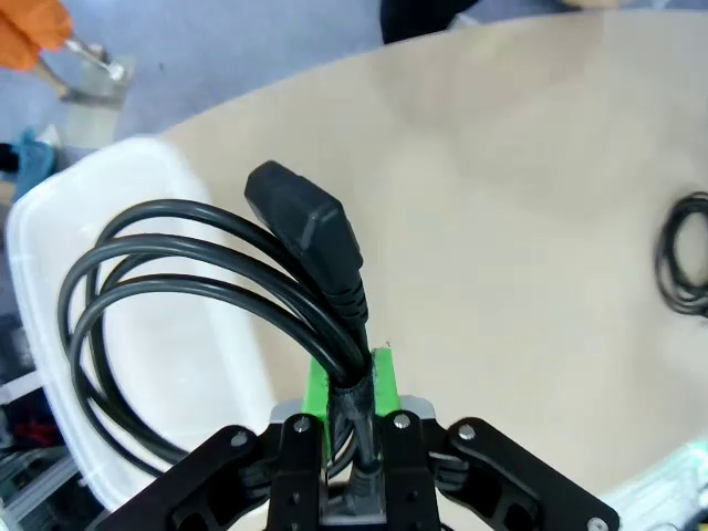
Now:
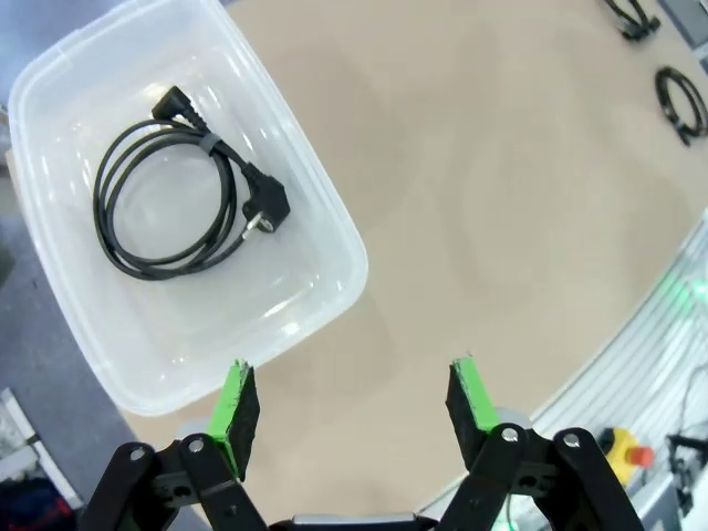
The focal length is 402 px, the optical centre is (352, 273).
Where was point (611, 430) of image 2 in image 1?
out of view
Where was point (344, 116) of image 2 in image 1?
hidden
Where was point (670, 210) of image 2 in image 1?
[681, 418]
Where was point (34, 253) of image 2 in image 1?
hidden
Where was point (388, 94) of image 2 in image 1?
[395, 262]
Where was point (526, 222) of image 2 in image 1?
[495, 422]
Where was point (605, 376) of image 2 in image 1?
hidden
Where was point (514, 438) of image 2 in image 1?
on the gripper
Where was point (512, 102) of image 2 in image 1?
[544, 288]
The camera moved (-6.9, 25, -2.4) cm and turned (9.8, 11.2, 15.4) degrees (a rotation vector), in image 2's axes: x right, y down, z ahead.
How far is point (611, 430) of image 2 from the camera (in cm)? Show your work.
In image 1: out of view, so can't triangulate
Estimated depth: about 56.9 cm
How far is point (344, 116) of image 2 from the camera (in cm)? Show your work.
In image 1: hidden, so can't triangulate
Estimated depth: about 40.0 cm
